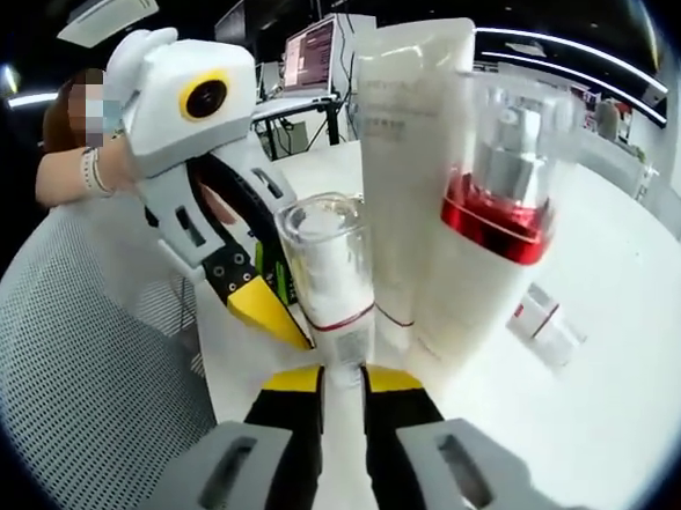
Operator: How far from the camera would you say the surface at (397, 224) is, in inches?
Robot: Approximately 4.1 in
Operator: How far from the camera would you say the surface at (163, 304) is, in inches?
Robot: Approximately 8.8 in
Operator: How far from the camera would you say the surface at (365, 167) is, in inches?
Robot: Approximately 4.3 in
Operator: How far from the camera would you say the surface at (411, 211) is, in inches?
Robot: Approximately 3.7 in
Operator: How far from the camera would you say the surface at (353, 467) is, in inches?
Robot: Approximately 4.0 in
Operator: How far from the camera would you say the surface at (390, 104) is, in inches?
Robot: Approximately 3.2 in
